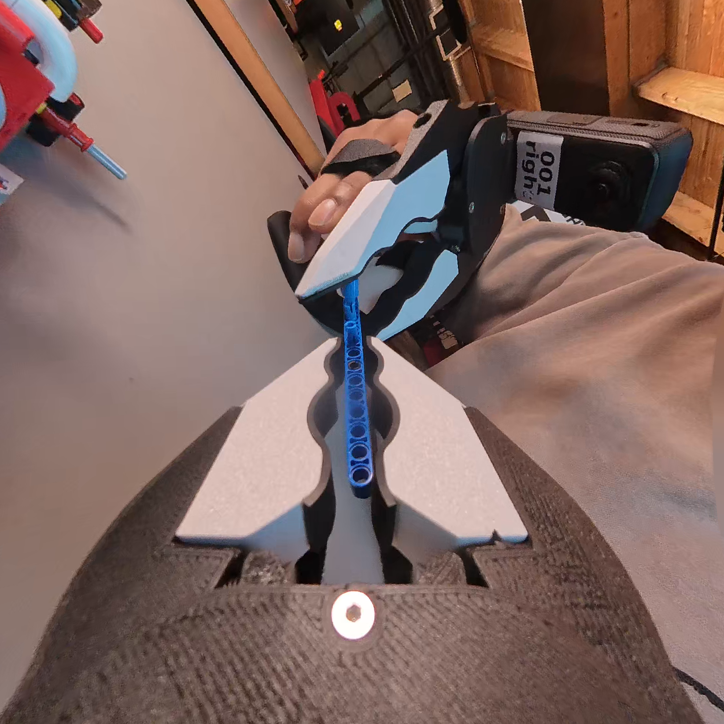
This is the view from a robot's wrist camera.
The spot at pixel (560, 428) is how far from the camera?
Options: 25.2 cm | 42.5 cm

25.2 cm

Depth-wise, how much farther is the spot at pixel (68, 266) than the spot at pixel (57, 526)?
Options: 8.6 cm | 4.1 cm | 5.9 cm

4.1 cm

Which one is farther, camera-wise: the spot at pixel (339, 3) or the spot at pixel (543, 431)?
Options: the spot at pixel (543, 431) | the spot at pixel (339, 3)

the spot at pixel (339, 3)

